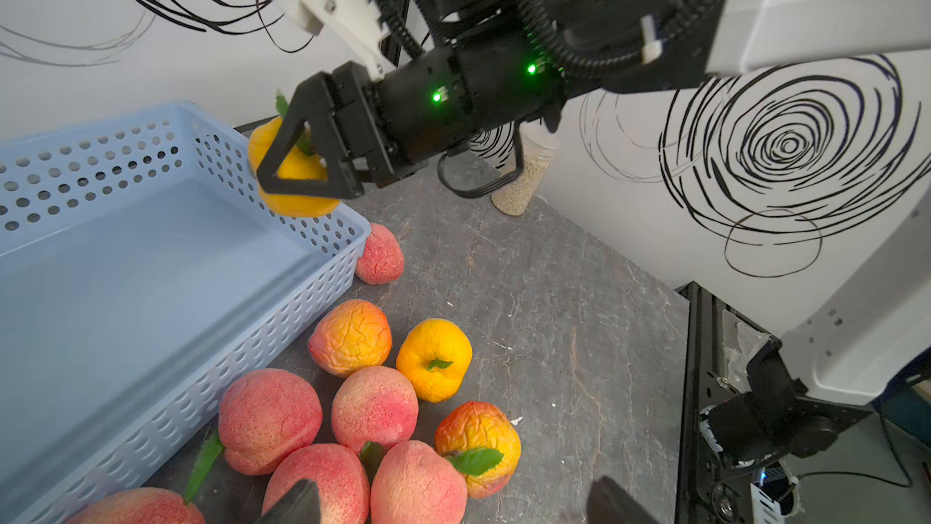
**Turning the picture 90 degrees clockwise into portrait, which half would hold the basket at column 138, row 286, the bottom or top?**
top

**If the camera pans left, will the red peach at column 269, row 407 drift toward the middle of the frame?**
yes

